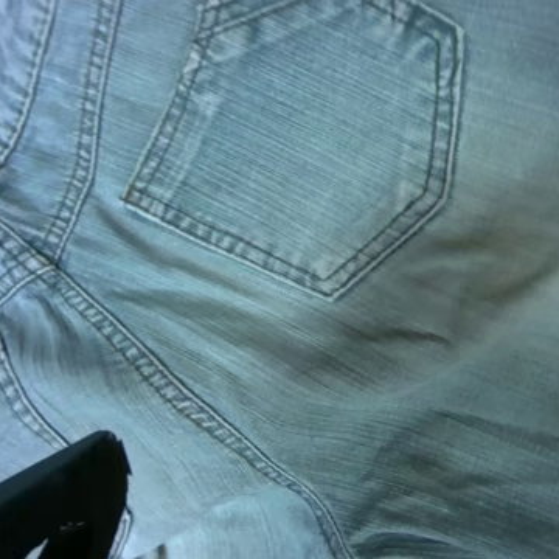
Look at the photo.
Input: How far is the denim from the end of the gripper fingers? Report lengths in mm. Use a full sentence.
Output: The distance from the fingertips to the denim is 133mm.
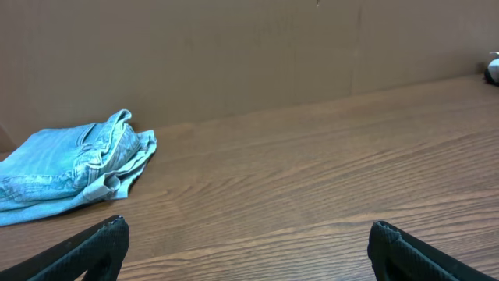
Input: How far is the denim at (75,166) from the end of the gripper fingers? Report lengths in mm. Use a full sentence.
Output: The distance from the fingertips to the denim at (75,166) is 428mm.
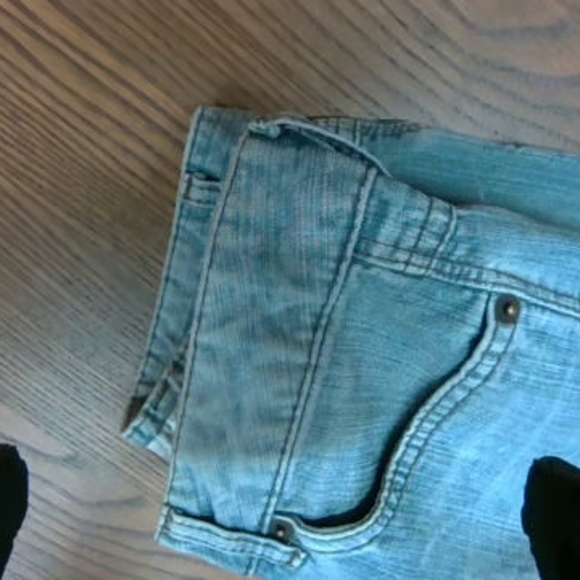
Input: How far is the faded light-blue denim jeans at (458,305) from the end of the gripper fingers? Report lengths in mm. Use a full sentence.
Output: The distance from the fingertips to the faded light-blue denim jeans is 150mm.
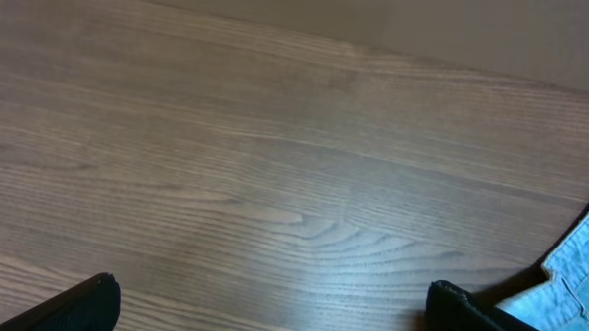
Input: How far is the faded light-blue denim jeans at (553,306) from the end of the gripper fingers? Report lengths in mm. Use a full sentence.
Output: The distance from the fingertips to the faded light-blue denim jeans is 399mm.
